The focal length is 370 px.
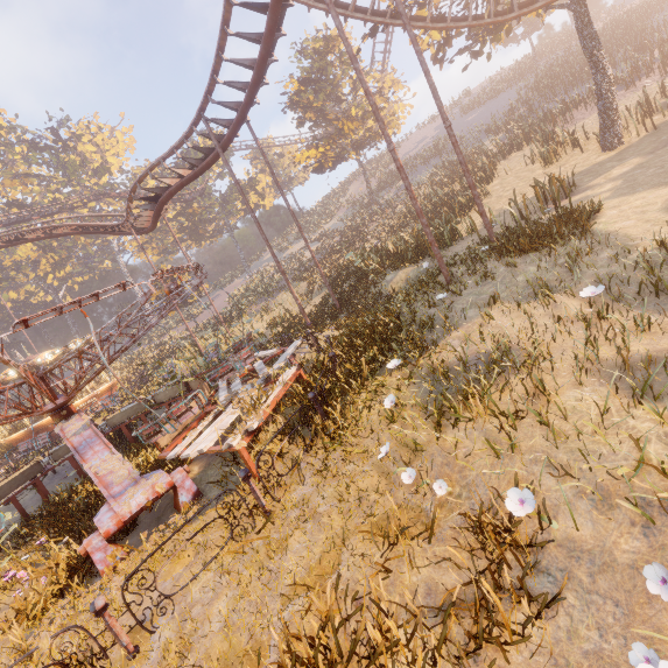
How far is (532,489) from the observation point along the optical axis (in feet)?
12.3

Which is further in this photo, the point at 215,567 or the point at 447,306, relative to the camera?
the point at 447,306

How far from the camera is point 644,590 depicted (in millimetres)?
2715

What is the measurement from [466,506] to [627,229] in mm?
7006

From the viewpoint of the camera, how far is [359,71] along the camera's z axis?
8.76 m

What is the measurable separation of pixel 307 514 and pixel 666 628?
3.39 m

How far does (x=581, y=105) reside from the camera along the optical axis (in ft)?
83.8

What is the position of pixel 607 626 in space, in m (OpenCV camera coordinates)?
(1.91, 2.04, 2.75)

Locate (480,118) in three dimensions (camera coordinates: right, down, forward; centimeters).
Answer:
(1730, -2558, 4383)

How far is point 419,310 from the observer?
8.47m

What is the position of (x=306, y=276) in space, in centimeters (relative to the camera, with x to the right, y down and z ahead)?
(-229, -463, 2974)

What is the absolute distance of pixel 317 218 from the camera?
183ft

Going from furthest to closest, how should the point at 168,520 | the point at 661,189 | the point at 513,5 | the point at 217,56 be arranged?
the point at 513,5, the point at 217,56, the point at 661,189, the point at 168,520

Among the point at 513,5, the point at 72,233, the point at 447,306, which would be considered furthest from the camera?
the point at 72,233

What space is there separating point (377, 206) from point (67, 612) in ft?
117

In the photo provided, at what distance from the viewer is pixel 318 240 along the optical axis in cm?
4485

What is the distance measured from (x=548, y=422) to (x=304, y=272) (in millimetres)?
29128

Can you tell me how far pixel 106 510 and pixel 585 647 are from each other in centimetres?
664

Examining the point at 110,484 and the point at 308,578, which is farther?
the point at 110,484

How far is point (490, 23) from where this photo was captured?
15.5 meters

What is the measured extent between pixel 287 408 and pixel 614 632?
6.62 metres

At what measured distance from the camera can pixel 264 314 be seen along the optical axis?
101 ft

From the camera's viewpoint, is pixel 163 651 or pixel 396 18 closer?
pixel 163 651
